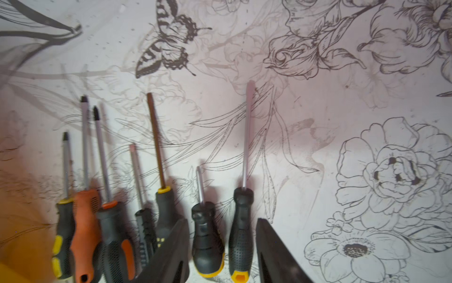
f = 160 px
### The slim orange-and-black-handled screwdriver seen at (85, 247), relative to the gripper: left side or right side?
left

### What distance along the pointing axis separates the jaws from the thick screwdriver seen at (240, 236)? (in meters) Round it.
0.04

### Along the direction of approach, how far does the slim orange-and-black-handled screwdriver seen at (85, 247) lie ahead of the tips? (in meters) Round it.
0.04

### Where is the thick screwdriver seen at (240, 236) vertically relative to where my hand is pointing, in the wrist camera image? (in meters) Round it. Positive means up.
-0.06

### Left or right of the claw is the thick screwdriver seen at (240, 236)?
right

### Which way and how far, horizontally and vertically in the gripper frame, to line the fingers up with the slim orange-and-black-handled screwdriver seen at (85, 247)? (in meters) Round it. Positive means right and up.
-0.15, -0.09

